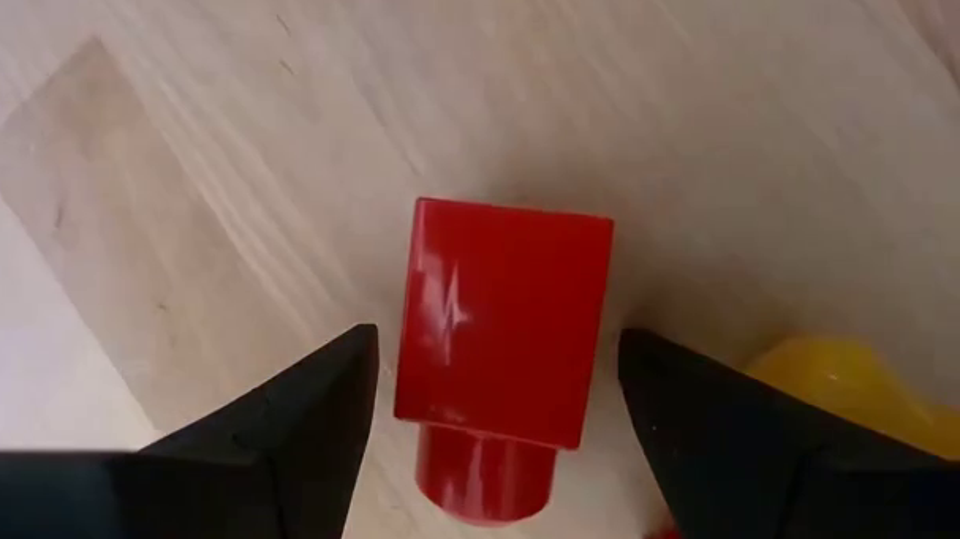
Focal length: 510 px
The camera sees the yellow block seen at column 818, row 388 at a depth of 84 millimeters.
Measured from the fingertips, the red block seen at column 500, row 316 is 35 millimeters away.
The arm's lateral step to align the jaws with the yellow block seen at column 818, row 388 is 50 millimeters to the right.
